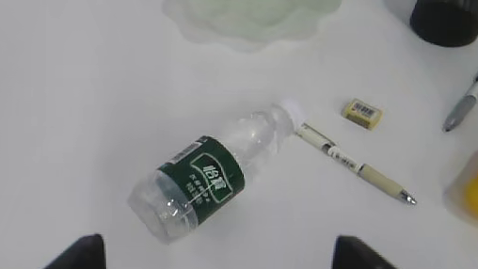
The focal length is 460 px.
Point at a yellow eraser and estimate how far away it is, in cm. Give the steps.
Position in the image: (358, 112)
Edges: (346, 106), (378, 122)
Apparent size = √((378 − 346)² + (122 − 106)²) = 36 px
Actual size ≈ 3.5 cm
Depth = focal length × actual size ÷ apparent size = 460 × 3.5 ÷ 36 = 44.7 cm
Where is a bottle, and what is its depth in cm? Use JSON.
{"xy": [200, 180], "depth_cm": 36.8}
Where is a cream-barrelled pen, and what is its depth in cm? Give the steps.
Position in the image: (311, 135)
Edges: (299, 128), (415, 204)
Apparent size = √((415 − 299)² + (204 − 128)²) = 139 px
Actual size ≈ 12.5 cm
Depth = focal length × actual size ÷ apparent size = 460 × 12.5 ÷ 139 = 41.4 cm
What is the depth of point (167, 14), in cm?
58.8
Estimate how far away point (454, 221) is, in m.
0.403
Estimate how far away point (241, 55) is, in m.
0.539
